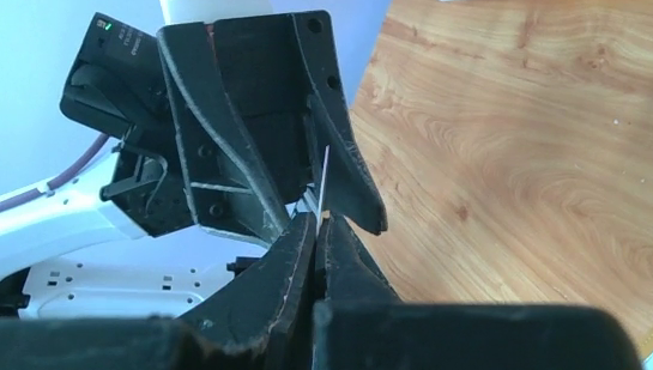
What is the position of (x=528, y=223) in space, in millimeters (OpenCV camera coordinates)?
(155, 29, 389)

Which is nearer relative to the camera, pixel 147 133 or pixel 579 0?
pixel 147 133

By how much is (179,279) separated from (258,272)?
1.476ft

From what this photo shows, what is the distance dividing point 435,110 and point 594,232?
25.0cm

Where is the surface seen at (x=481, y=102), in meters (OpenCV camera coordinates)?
(0.146, -0.078, 0.478)

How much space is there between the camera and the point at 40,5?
2.209 feet

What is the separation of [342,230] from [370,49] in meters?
0.700

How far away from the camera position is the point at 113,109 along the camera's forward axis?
1.042 feet

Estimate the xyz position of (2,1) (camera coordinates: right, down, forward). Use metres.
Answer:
(-0.419, -0.238, 0.662)

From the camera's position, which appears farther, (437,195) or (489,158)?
(437,195)

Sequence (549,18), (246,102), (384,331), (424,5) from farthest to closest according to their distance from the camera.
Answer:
1. (424,5)
2. (549,18)
3. (246,102)
4. (384,331)

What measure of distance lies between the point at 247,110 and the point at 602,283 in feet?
0.800

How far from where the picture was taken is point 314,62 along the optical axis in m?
0.256

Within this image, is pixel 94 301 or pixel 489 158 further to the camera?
pixel 94 301

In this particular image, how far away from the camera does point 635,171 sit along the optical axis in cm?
31.5

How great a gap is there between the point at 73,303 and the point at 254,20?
0.354 metres

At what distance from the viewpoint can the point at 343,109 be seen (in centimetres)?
24.7

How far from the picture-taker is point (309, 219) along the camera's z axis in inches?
5.60

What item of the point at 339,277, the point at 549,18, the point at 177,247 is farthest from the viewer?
the point at 177,247

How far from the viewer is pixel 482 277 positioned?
1.390ft

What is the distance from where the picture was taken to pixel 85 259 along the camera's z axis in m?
0.511

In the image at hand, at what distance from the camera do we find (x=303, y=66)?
0.255m

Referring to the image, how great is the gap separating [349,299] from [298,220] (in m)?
0.059
